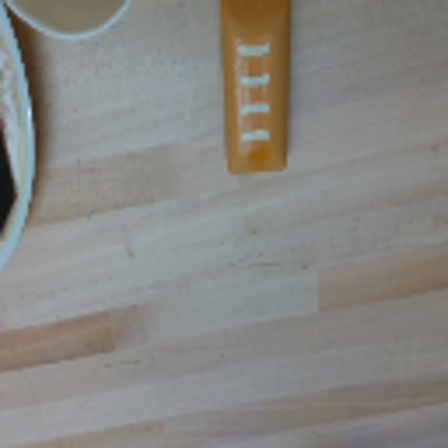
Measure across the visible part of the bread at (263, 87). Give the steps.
Actual size ~ 4.5 cm
Edges: (225, 87), (288, 87)
Size in the image = 288 - 225 = 63 px
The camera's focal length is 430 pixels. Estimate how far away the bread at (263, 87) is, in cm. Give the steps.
Distance = focal length * actual size / size in the image = 430 * 4.5 / 63 = 30.7 cm
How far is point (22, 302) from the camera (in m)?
0.397
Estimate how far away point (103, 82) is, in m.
0.325
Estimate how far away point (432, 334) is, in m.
0.409
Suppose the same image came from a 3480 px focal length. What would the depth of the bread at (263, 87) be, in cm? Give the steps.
Distance = focal length * actual size / size in the image = 3480 * 4.5 / 63 = 248.6 cm
